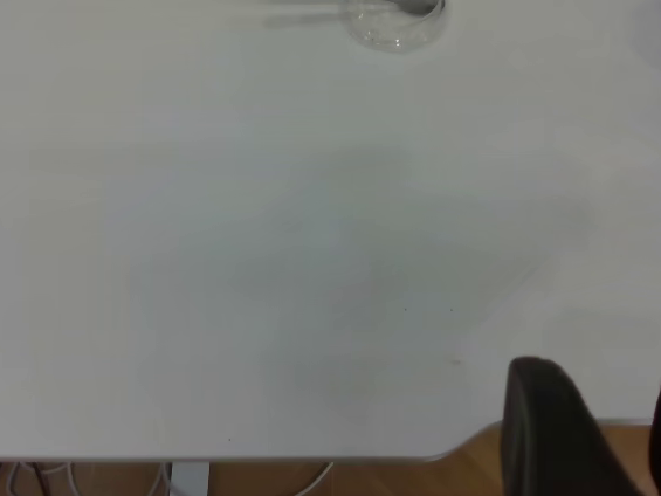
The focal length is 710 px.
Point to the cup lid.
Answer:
[397,25]

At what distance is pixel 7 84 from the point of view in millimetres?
569

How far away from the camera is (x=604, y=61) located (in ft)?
1.944

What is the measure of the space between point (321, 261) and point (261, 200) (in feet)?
0.217

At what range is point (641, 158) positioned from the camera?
1.820 feet

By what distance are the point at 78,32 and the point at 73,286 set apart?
224mm

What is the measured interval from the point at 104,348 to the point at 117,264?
0.060m

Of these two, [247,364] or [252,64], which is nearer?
[247,364]

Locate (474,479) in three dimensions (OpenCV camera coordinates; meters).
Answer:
(0.272, 0.438, 1.365)

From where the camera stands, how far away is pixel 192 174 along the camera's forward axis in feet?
1.772

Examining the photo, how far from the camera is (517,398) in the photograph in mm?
112

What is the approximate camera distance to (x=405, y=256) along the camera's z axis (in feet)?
1.697

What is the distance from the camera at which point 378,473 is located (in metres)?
1.368

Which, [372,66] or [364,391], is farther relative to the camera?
[372,66]

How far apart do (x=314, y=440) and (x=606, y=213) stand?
272mm

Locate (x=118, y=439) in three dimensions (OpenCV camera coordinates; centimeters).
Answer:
(-13.5, 12.2, 46.2)

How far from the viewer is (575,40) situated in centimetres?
60.1

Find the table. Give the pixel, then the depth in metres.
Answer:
(246,283), 0.506 metres

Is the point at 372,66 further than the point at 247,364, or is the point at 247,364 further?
the point at 372,66
